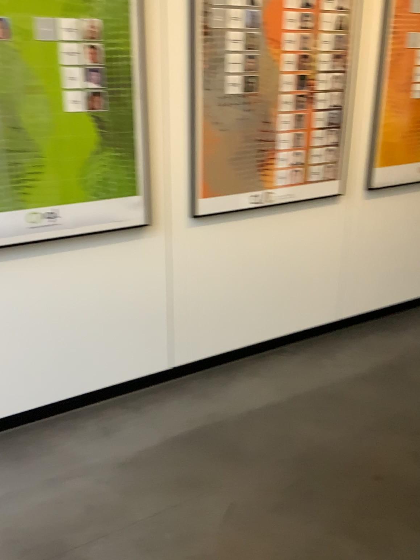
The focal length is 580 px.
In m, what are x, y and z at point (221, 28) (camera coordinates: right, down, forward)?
(0.05, -1.07, 2.44)

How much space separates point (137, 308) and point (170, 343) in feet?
0.92

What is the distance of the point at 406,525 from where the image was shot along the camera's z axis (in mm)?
2052

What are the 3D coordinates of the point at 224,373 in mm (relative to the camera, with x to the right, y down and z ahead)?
(75, 485, 3017)

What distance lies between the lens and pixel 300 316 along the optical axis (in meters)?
3.25

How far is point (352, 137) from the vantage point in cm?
302

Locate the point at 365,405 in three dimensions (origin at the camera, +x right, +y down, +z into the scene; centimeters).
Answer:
(73, 59, 275)

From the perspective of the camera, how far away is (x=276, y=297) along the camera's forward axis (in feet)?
10.2

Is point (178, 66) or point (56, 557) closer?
point (56, 557)

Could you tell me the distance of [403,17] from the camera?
2923mm

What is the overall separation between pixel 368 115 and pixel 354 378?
136 centimetres

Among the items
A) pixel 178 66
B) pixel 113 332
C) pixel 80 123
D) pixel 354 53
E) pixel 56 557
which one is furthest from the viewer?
pixel 354 53

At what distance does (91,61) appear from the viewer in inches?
85.8

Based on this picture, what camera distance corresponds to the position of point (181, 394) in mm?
2823

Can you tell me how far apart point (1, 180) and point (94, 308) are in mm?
703

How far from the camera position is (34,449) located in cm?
242

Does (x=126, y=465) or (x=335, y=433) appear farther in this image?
(x=335, y=433)

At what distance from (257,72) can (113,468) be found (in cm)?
181

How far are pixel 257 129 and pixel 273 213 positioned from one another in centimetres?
45

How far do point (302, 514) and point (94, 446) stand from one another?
90cm

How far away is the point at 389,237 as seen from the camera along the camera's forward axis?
342 centimetres

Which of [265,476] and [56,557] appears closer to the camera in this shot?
[56,557]

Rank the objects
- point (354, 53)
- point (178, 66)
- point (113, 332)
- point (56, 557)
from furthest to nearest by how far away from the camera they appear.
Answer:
point (354, 53) > point (113, 332) > point (178, 66) > point (56, 557)
